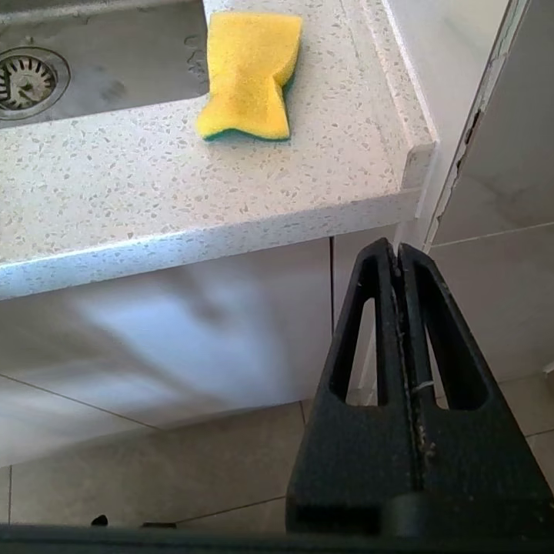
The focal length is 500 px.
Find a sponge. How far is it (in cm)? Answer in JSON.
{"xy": [249, 73], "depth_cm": 32.8}
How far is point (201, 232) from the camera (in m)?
0.30
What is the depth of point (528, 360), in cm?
100.2
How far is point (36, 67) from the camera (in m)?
0.63
